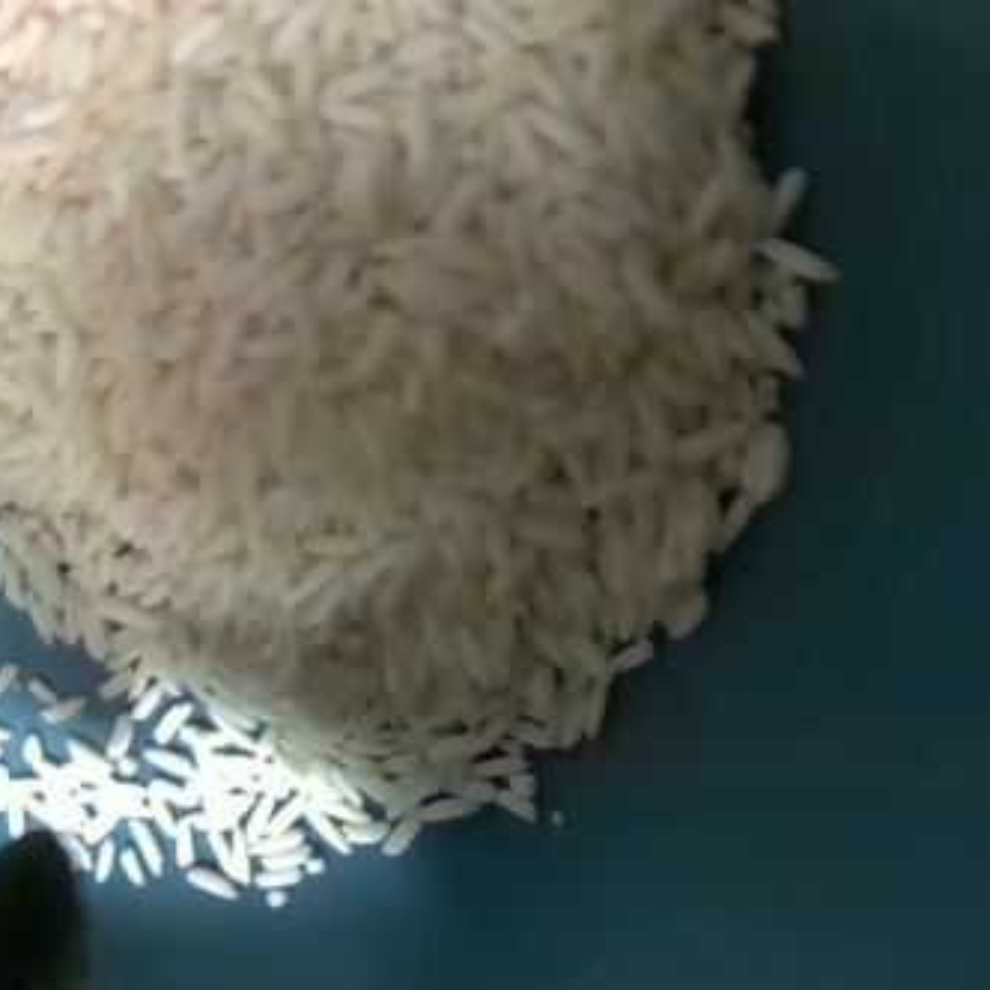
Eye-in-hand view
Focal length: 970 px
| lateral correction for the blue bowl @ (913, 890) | right: 3 cm |
